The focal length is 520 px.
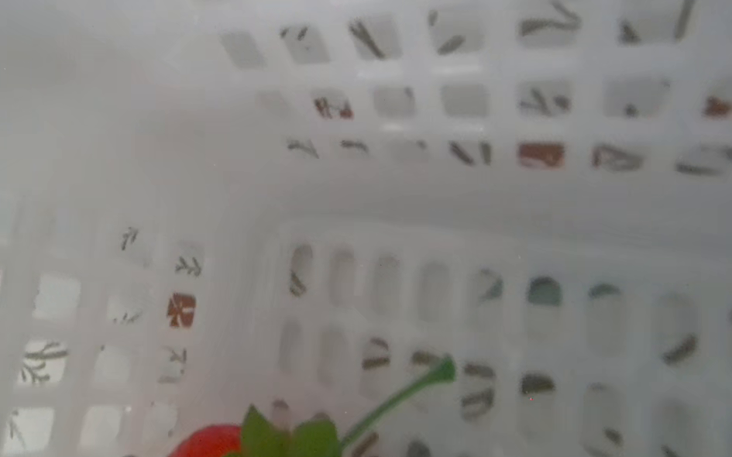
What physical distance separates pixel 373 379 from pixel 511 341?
2.7 cm

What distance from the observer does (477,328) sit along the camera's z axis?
4.17 inches

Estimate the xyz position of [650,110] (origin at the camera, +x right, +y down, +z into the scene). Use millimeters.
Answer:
(36, -15, 77)

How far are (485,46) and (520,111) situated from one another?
0.55 inches

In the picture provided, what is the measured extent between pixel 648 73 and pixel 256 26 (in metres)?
0.049

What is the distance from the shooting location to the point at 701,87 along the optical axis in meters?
0.071

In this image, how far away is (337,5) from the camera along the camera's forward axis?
0.066 m

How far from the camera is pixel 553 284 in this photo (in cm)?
10.4

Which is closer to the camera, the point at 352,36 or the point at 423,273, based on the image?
the point at 352,36

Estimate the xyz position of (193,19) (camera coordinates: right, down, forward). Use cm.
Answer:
(-2.5, -2.8, 7.0)

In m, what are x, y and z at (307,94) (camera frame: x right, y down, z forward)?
(-0.010, -0.020, 0.081)

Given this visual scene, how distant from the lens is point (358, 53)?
0.235ft

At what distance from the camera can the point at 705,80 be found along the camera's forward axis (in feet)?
0.230

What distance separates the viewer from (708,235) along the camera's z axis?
9.7 cm

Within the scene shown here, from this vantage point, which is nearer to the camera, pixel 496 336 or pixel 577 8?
pixel 577 8

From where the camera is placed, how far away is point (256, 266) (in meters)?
0.119

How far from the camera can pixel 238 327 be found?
11.8cm

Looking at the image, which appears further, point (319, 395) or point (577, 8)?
point (319, 395)

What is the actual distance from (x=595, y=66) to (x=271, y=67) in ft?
0.138

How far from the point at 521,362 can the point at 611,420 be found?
0.015 m
